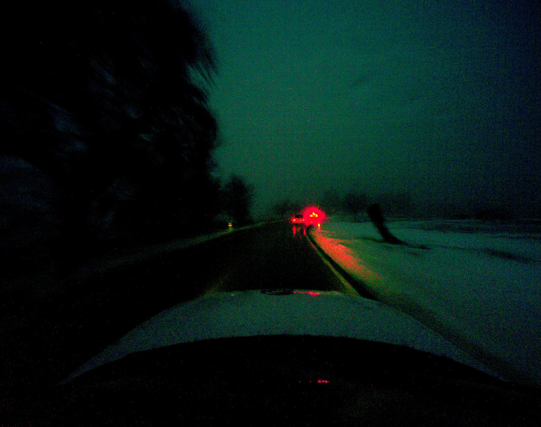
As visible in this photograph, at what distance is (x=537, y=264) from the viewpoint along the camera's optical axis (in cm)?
568

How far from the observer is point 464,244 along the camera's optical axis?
8973 millimetres

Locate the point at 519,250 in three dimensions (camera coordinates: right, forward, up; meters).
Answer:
(9.16, 7.56, -1.43)

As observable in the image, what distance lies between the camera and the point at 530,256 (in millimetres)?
6546

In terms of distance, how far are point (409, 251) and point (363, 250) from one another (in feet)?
6.42

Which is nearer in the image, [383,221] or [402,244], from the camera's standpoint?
[402,244]

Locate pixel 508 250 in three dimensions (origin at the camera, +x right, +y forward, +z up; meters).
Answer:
(8.77, 7.58, -1.40)

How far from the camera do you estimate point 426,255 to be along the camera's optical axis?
706 cm

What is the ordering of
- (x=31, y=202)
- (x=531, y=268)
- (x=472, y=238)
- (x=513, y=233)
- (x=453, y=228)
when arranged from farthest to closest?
(x=453, y=228)
(x=513, y=233)
(x=472, y=238)
(x=31, y=202)
(x=531, y=268)

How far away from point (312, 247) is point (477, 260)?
211 inches

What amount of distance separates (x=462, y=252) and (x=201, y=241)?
1160 centimetres

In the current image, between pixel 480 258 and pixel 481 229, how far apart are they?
11.6 meters

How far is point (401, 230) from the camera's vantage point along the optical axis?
16.2 meters

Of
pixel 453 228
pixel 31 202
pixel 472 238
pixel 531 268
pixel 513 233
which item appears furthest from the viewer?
pixel 453 228

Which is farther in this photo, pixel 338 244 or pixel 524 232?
pixel 524 232

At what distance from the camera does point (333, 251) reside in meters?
7.94

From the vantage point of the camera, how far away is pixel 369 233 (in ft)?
46.7

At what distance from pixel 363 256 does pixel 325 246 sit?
9.18 feet

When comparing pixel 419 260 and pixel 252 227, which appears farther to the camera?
pixel 252 227

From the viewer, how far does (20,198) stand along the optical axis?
329 inches

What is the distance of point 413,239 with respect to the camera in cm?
1058

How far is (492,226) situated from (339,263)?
2018 centimetres

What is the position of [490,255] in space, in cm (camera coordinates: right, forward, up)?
(724, 677, -143)
